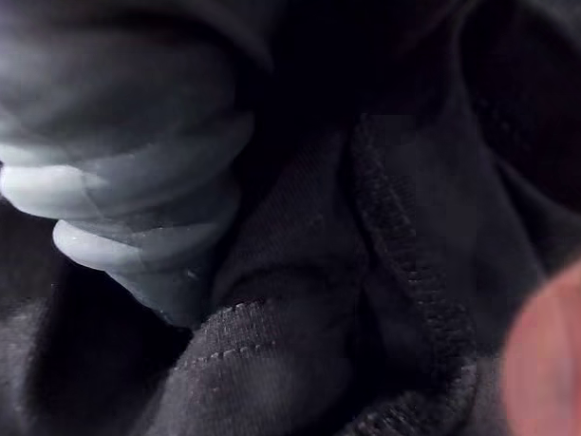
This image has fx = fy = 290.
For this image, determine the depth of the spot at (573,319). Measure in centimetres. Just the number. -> 6.6
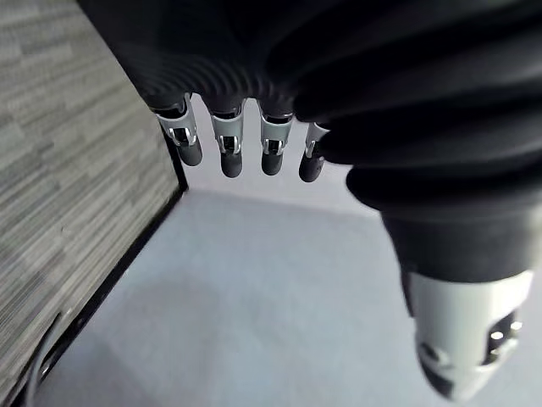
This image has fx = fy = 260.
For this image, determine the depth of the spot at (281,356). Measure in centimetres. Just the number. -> 73.8
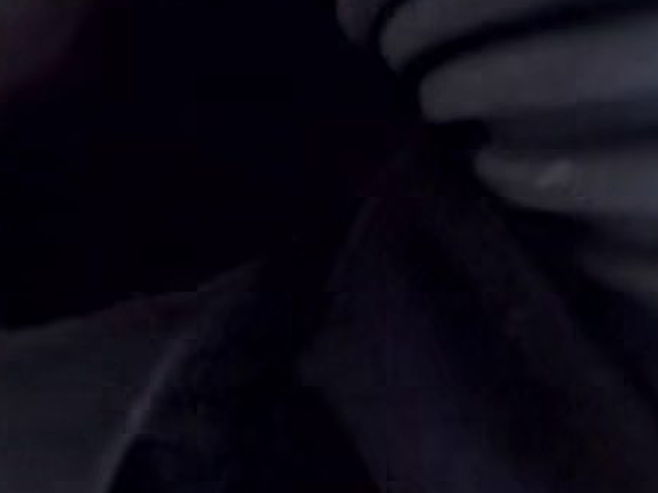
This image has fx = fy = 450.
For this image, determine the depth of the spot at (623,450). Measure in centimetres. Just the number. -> 6.2
